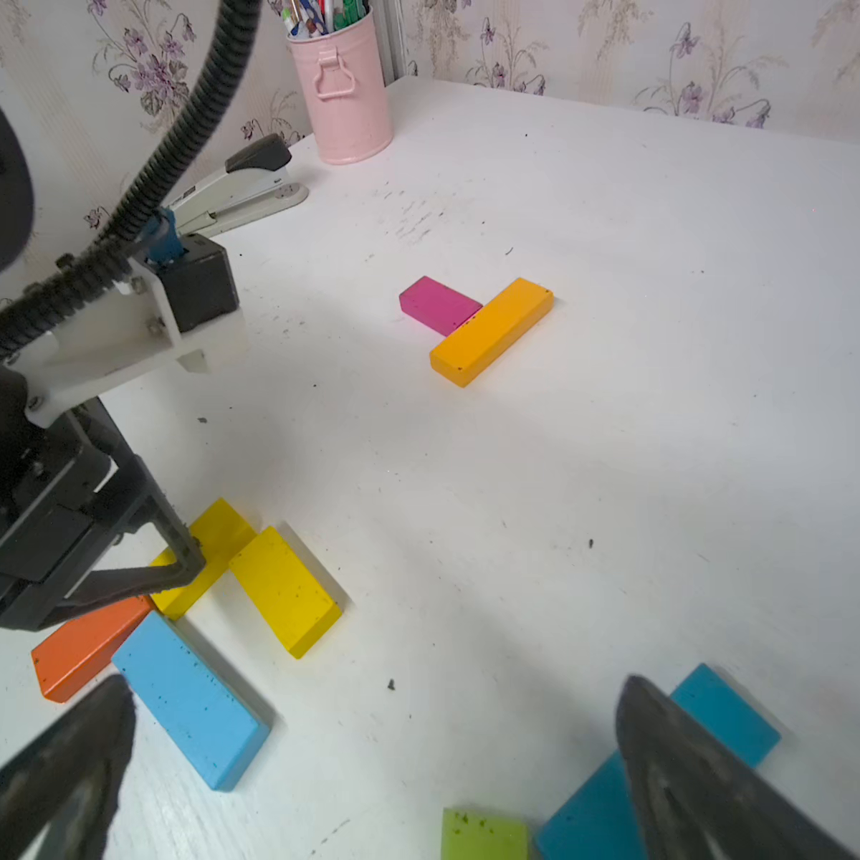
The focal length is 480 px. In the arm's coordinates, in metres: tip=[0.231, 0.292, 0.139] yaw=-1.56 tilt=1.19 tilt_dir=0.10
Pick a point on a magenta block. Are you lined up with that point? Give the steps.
Magenta block: pixel (429, 299)
Going straight down, the gripper lands at: (438, 791)
Error right in the picture ≈ 0.022 m
Error up in the picture ≈ 0.275 m
Picture right, in the arm's axes = (cos(yaw), sin(yaw)) = (cos(-1.56), sin(-1.56)) = (0.011, -1.000)
Picture up, in the arm's axes = (-sin(yaw), cos(yaw)) = (1.000, 0.011)
Move = error right × picture right + error up × picture up = 0.022 × (0.011, -1.000) + 0.275 × (1.000, 0.011) = (0.275, -0.019) m
Target = tip + move = (0.231, 0.292) + (0.275, -0.019) = (0.506, 0.273) m
Distance to move = √(0.275² + (-0.019)²) = 0.276 m
Lined up (within 0.02 m)? 0.276 ≥ 0.02, so no
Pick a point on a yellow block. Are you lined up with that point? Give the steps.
Yellow block: pixel (520, 306)
Going straight down, the gripper lands at: (438, 791)
Error right in the picture ≈ 0.082 m
Error up in the picture ≈ 0.250 m
Picture right, in the arm's axes = (cos(yaw), sin(yaw)) = (cos(-1.56), sin(-1.56)) = (0.011, -1.000)
Picture up, in the arm's axes = (-sin(yaw), cos(yaw)) = (1.000, 0.011)
Move = error right × picture right + error up × picture up = 0.082 × (0.011, -1.000) + 0.250 × (1.000, 0.011) = (0.251, -0.079) m
Target = tip + move = (0.231, 0.292) + (0.251, -0.079) = (0.482, 0.213) m
Distance to move = √(0.251² + (-0.079)²) = 0.263 m
Lined up (within 0.02 m)? 0.263 ≥ 0.02, so no
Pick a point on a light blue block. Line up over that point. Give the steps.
Light blue block: pixel (214, 729)
Going straight down, the gripper lands at: (438, 791)
Error right in the picture ≈ -0.095 m
Error up in the picture ≈ 0.021 m
Picture right, in the arm's axes = (cos(yaw), sin(yaw)) = (cos(-1.56), sin(-1.56)) = (0.011, -1.000)
Picture up, in the arm's axes = (-sin(yaw), cos(yaw)) = (1.000, 0.011)
Move = error right × picture right + error up × picture up = -0.095 × (0.011, -1.000) + 0.021 × (1.000, 0.011) = (0.020, 0.095) m
Target = tip + move = (0.231, 0.292) + (0.020, 0.095) = (0.251, 0.387) m
Distance to move = √(0.020² + 0.095²) = 0.097 m
Lined up before the move (within 0.02 m)? 0.097 ≥ 0.02, so no
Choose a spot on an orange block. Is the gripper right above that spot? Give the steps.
Orange block: pixel (81, 646)
Going straight down, the gripper lands at: (438, 791)
Error right in the picture ≈ -0.177 m
Error up in the picture ≈ 0.059 m
Picture right, in the arm's axes = (cos(yaw), sin(yaw)) = (cos(-1.56), sin(-1.56)) = (0.011, -1.000)
Picture up, in the arm's axes = (-sin(yaw), cos(yaw)) = (1.000, 0.011)
Move = error right × picture right + error up × picture up = -0.177 × (0.011, -1.000) + 0.059 × (1.000, 0.011) = (0.057, 0.178) m
Target = tip + move = (0.231, 0.292) + (0.057, 0.178) = (0.288, 0.470) m
Distance to move = √(0.057² + 0.178²) = 0.187 m
Lined up (within 0.02 m)? 0.187 ≥ 0.02, so no
